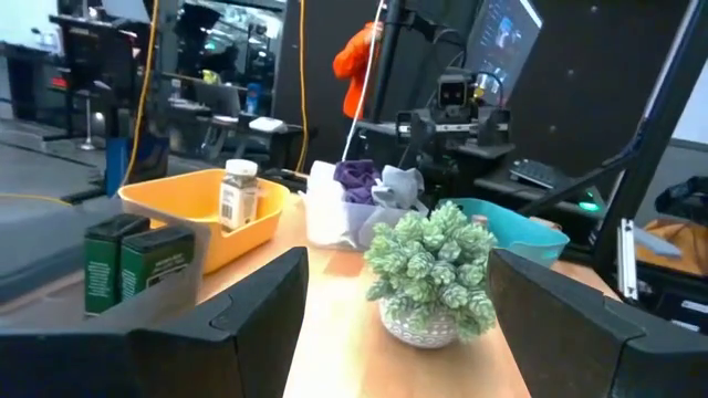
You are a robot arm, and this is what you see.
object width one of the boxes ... 4.5 cm.
